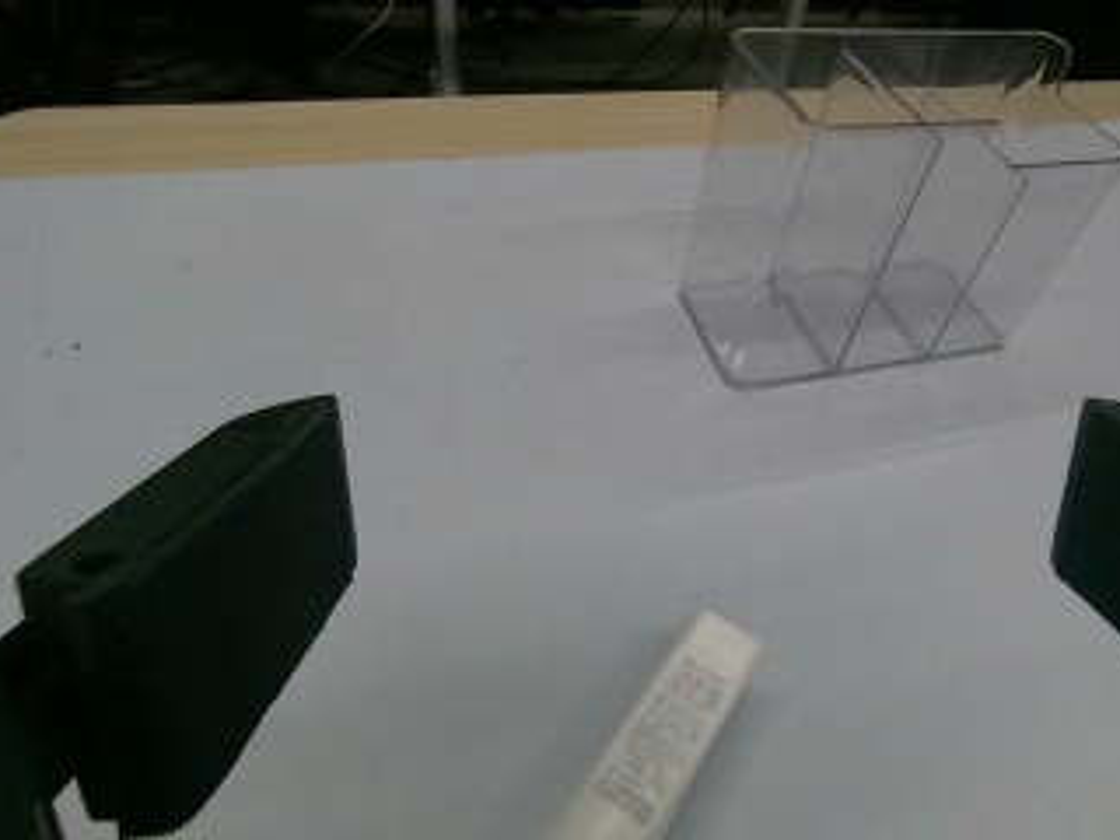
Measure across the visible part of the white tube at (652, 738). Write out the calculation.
Actual size ≈ 1.9 cm
Edges: (623, 719), (696, 768)
Size in the image = sqrt((696 - 623)^2 + (768 - 719)^2) = 88 px
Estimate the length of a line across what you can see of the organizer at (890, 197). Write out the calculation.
Actual size ≈ 13.5 cm
Edges: (698, 208), (1097, 208)
Size in the image = 1097 - 698 = 399 px
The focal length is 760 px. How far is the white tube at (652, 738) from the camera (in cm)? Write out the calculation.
Depth = focal length * actual size / size in the image = 760 * 1.9 / 88 = 16.4 cm
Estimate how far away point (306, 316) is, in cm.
26.6
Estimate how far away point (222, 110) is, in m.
0.38
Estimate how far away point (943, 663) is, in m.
0.21
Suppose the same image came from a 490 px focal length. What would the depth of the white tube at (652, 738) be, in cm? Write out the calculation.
Depth = focal length * actual size / size in the image = 490 * 1.9 / 88 = 10.6 cm
